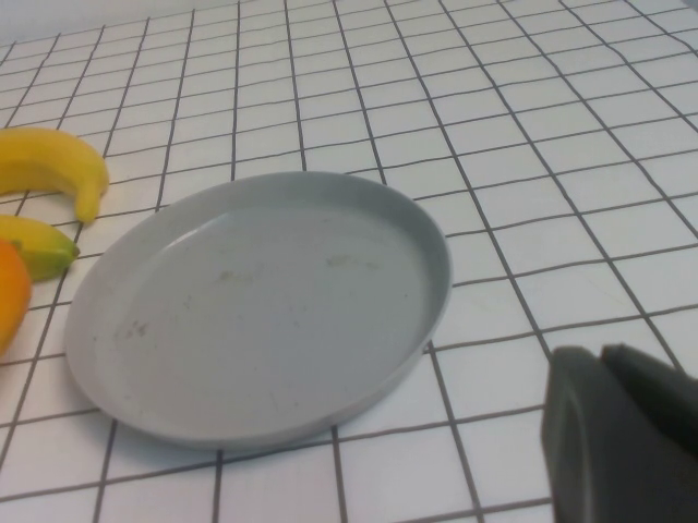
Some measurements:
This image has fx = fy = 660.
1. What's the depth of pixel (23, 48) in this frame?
69.8 centimetres
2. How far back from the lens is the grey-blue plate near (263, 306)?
34.0 centimetres
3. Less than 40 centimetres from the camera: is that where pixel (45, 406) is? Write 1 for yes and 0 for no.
1
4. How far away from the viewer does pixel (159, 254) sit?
38.2 centimetres
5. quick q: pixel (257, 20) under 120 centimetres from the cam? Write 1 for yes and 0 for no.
1
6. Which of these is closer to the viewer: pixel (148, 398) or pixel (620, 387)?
Pixel (620, 387)
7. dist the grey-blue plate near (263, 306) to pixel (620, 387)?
25.5 centimetres
